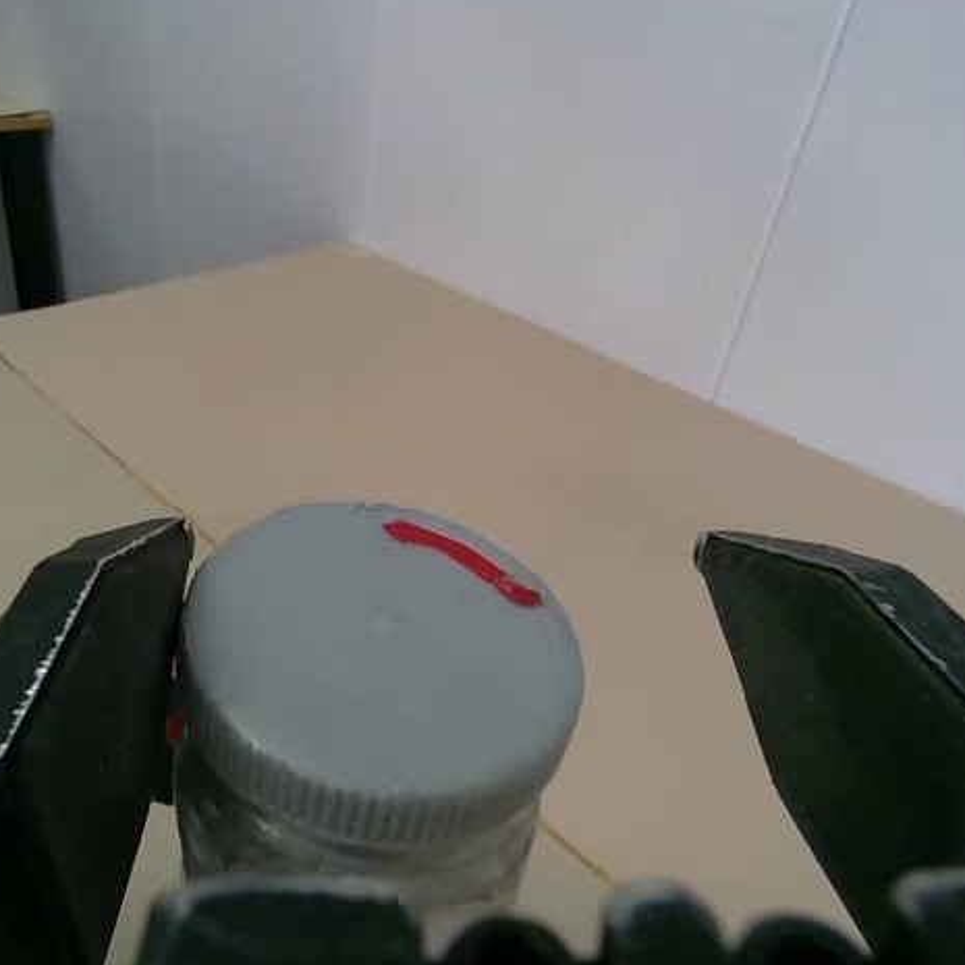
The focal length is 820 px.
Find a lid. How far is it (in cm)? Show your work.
Pixel: (382, 671)
Endpoints: (183, 673), (582, 673)
Apparent size = 582 − 183 = 399 px
Physical size ≈ 4.0 cm
Distance = focal length × physical size / apparent size = 820 × 4.0 / 399 = 8.2 cm
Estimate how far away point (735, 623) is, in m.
0.090
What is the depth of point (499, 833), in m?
0.073
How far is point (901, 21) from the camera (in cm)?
51.1
